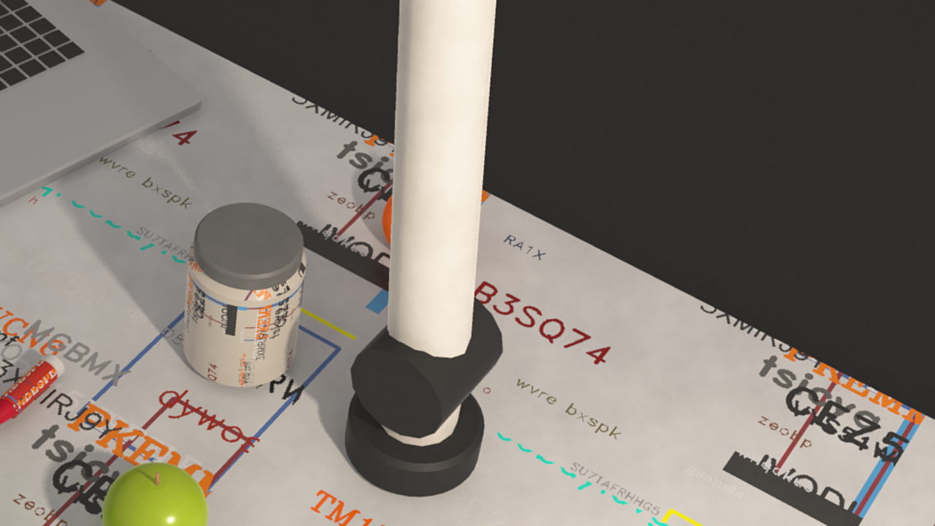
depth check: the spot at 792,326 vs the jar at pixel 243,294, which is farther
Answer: the spot at 792,326
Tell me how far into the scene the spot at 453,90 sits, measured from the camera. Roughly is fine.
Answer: 4 ft
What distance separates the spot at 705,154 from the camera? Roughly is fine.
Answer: 9 ft
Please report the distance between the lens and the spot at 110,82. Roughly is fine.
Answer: 6 ft
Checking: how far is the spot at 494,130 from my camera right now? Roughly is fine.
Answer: 9 ft
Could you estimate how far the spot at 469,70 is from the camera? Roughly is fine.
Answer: 4 ft
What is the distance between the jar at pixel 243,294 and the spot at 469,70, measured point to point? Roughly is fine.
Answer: 1 ft
